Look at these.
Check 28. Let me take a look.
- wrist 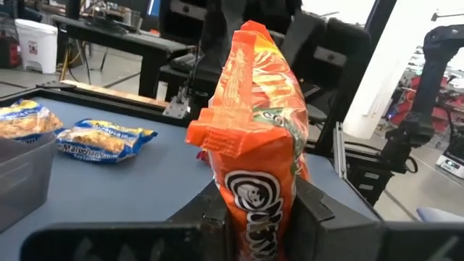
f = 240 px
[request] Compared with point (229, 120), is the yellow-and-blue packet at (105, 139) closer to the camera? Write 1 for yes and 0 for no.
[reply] 0
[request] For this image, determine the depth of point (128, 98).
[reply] ~65.7 cm.
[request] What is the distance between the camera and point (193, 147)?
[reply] ~50.4 cm.
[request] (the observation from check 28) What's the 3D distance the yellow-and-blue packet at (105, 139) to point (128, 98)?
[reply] ~31.5 cm.
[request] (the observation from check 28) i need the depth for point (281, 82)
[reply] ~7.3 cm.
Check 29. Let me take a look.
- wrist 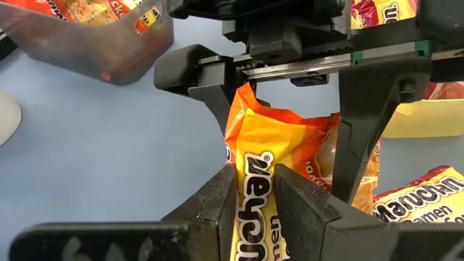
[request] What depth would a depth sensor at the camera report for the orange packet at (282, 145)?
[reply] ~10.6 cm.
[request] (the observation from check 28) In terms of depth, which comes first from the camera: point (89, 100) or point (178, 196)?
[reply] Point (178, 196).
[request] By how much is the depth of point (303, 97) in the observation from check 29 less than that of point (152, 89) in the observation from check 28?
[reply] 70.3 cm.
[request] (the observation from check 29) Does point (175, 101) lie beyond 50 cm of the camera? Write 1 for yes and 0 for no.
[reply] 0
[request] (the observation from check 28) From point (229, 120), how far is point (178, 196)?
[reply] ~31.3 cm.
